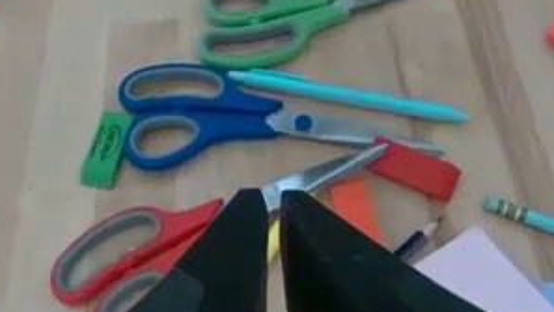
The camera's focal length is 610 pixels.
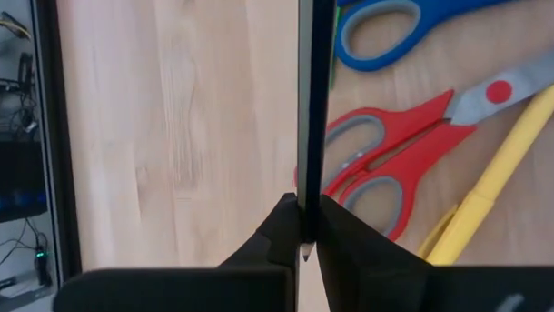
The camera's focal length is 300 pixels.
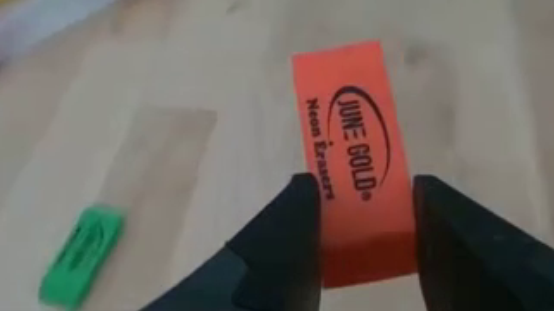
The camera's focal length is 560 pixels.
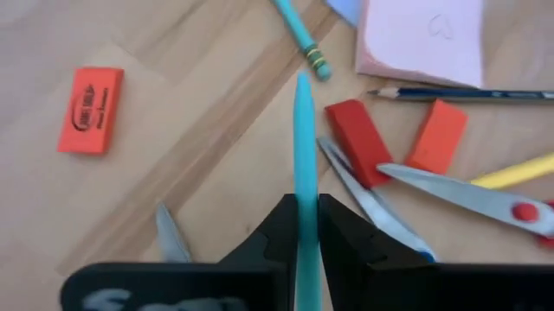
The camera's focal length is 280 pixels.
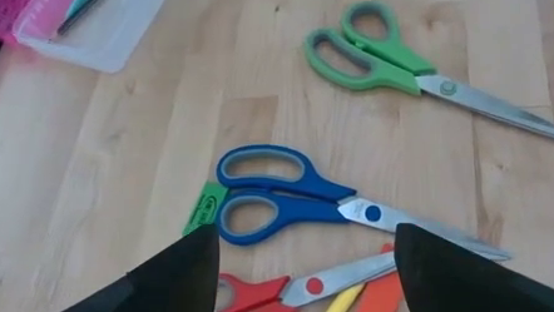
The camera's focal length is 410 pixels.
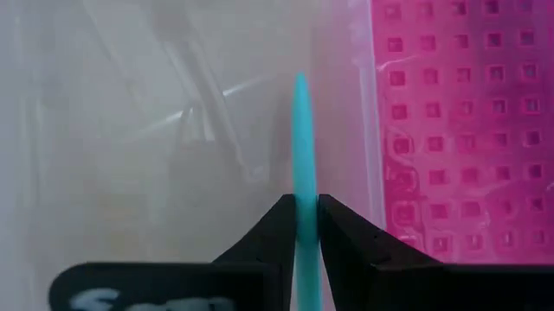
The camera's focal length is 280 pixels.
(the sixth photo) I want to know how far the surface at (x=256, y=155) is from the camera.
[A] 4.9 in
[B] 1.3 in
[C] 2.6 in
[A]
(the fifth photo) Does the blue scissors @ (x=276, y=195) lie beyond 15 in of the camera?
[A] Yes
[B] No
[B]
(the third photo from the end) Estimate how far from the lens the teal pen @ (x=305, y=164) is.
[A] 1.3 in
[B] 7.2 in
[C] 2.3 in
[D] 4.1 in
[D]
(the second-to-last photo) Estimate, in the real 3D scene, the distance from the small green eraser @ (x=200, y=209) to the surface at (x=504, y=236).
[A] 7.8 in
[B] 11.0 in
[A]
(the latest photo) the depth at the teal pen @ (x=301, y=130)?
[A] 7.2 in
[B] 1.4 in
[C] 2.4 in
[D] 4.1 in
[D]
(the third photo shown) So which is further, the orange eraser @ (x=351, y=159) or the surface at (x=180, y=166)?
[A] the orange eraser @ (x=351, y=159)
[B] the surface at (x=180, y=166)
[B]
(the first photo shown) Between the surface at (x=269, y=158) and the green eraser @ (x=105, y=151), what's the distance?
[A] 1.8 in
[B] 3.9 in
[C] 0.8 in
[B]
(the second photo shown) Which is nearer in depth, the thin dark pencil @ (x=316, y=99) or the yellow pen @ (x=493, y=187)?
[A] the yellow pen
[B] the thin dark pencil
[B]
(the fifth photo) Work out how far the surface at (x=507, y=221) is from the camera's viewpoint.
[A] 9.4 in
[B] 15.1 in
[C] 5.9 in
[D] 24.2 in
[A]
